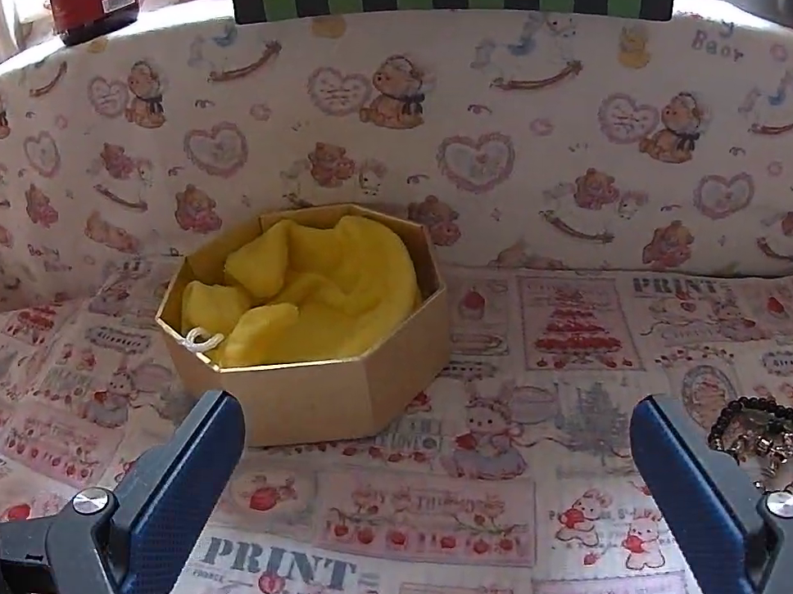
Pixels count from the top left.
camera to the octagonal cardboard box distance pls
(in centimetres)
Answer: 16.9
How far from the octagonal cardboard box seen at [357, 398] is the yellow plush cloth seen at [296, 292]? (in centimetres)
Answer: 8.6
